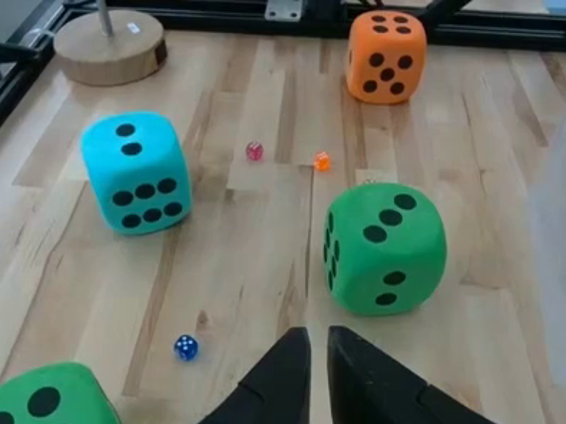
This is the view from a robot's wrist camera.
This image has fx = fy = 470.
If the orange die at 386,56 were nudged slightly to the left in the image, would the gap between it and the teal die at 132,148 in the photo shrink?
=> Yes.
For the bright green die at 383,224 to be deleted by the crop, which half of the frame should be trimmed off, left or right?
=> Right.
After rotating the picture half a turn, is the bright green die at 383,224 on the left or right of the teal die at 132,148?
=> Left.
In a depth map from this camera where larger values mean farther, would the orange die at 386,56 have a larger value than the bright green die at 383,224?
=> Yes.
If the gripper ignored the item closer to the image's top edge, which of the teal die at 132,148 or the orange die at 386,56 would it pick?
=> The teal die.
